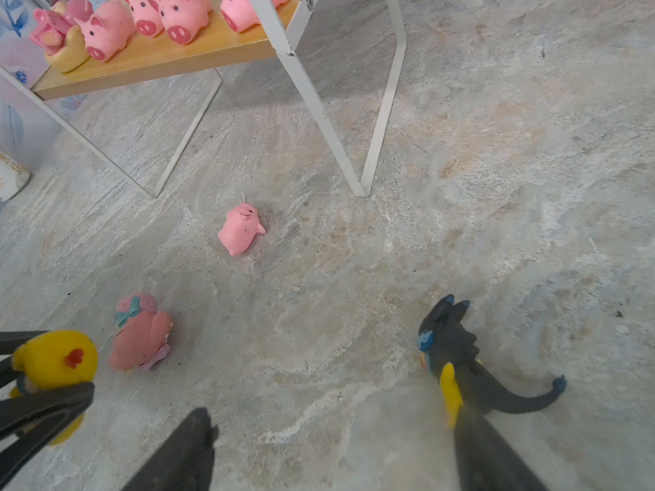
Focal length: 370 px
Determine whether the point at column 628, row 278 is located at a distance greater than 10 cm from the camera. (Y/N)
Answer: Y.
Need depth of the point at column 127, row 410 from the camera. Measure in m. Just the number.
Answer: 0.335
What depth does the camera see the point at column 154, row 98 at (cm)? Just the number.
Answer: 60.4
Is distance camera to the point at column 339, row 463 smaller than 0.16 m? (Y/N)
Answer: N.
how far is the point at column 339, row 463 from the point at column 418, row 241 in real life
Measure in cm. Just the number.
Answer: 15.7
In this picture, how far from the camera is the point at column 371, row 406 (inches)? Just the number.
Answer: 10.1
